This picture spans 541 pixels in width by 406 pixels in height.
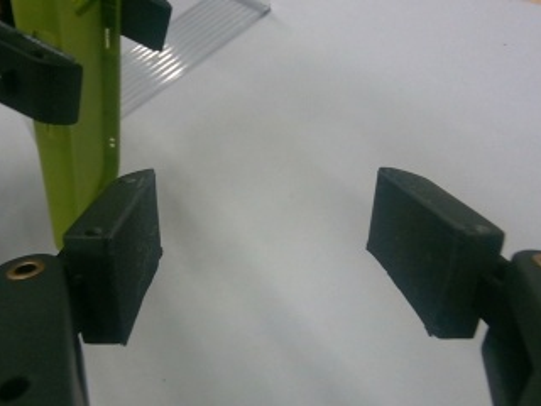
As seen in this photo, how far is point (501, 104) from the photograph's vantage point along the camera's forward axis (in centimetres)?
26.4

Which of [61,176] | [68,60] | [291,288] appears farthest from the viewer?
[291,288]

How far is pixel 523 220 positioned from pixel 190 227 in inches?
8.05

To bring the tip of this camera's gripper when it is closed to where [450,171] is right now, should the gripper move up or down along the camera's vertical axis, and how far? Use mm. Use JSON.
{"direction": "up", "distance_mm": 26}

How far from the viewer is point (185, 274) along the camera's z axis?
0.792 feet

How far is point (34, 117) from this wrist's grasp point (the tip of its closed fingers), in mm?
84

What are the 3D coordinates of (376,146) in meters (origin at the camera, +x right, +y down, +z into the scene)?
(0.074, -0.040, 0.267)

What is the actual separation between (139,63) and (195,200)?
0.204 meters

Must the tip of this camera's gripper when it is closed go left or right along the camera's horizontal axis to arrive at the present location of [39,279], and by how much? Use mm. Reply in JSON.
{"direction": "left", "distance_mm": 41}

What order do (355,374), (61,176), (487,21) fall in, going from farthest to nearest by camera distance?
1. (487,21)
2. (355,374)
3. (61,176)

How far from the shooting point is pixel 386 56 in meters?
0.314

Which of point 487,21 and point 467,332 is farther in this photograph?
point 487,21

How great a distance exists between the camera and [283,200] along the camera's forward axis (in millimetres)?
258

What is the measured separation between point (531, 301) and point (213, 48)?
14.44 inches

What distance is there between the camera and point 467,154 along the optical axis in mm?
249

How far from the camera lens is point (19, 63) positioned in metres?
0.103

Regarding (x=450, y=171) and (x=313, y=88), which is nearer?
(x=450, y=171)

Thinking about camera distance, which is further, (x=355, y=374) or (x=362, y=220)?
(x=362, y=220)

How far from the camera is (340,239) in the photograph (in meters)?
0.234

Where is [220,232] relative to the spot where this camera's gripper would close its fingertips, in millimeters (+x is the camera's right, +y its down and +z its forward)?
(-34, 14, 141)

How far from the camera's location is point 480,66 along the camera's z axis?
0.938 ft

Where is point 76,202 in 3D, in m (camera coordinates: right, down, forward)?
(-0.095, 0.000, 0.172)

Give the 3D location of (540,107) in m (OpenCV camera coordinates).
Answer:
(0.177, -0.063, 0.257)

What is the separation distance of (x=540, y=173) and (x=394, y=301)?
0.391ft

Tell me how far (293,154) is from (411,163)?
0.081 meters

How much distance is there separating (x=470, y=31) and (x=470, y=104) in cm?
8.1

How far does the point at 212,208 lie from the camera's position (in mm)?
266
